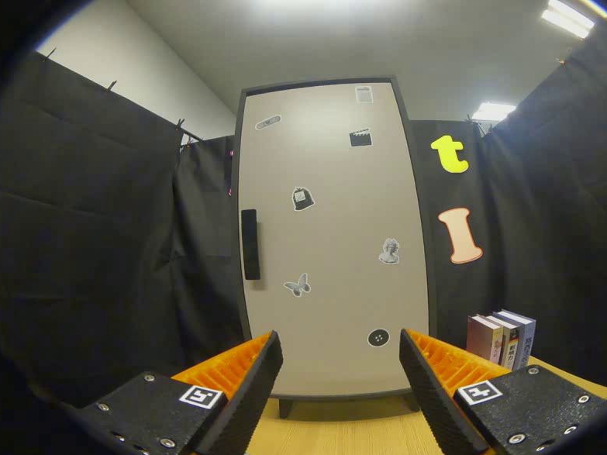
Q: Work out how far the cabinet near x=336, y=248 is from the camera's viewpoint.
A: Close to 45 cm.
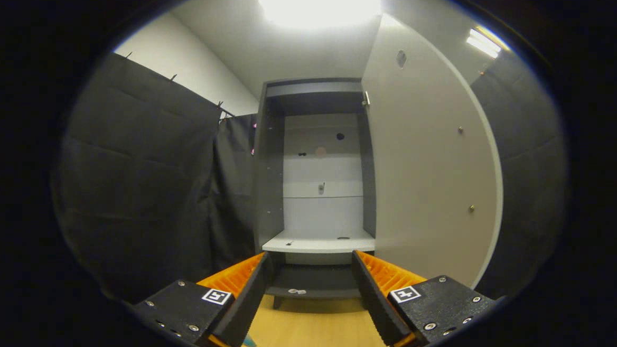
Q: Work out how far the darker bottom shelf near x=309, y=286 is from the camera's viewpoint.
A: Close to 46 cm.
